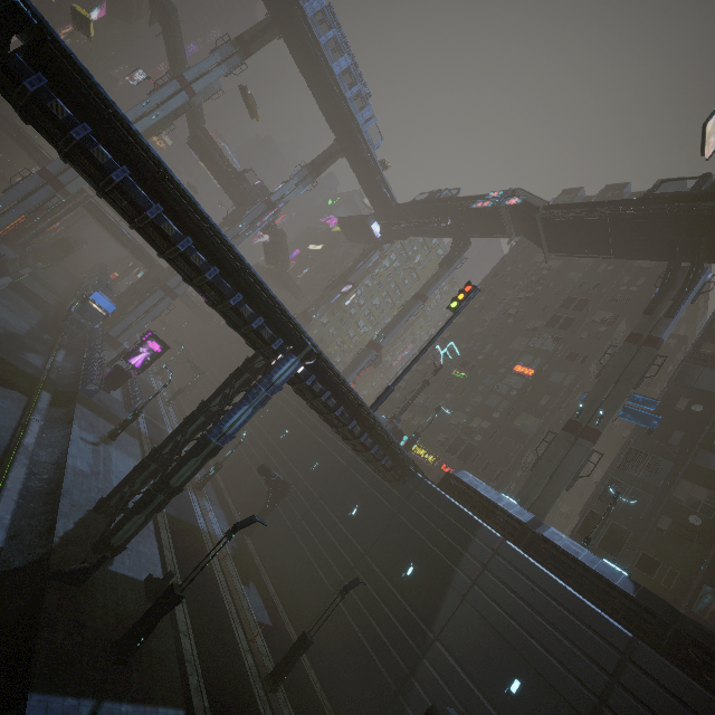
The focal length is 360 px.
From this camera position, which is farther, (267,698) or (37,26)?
(267,698)

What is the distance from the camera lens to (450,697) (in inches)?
624

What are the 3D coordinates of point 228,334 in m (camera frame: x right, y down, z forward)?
(-21.41, -3.80, 59.31)

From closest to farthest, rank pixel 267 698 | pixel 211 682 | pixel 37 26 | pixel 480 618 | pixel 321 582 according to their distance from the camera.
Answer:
pixel 37 26 → pixel 211 682 → pixel 267 698 → pixel 480 618 → pixel 321 582

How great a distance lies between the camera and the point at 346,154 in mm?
52219

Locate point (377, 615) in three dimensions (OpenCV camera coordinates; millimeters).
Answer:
(1072, 14114, 19594)

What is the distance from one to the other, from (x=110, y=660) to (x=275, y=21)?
57916mm

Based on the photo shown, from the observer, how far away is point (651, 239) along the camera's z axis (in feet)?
94.0

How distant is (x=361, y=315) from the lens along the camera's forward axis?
77.6m

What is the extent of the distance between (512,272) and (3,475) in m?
52.5

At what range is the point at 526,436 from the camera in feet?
111

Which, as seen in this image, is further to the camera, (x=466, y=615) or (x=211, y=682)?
(x=466, y=615)

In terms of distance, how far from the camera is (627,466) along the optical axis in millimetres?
26906

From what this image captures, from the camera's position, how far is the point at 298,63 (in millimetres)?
45406

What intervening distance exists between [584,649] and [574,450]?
12.3m

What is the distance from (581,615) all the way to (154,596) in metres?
18.0

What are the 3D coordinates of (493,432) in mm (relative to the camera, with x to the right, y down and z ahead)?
(13159, 7310, 34656)

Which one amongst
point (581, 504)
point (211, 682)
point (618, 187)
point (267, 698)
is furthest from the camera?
point (618, 187)

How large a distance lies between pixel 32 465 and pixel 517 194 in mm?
45488

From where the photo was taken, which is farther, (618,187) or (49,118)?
(618,187)

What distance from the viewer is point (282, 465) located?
104 feet

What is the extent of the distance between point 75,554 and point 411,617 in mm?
15681

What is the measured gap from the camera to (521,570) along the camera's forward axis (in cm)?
1764
